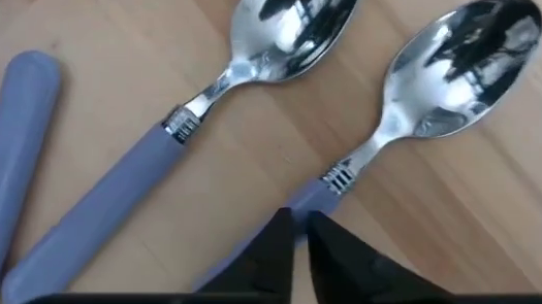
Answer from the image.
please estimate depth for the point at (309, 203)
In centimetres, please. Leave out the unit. 10.5
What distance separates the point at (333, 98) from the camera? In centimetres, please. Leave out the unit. 10.6
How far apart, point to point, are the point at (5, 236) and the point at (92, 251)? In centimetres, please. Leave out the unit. 2.9
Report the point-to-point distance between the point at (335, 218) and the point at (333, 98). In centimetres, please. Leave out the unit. 3.8
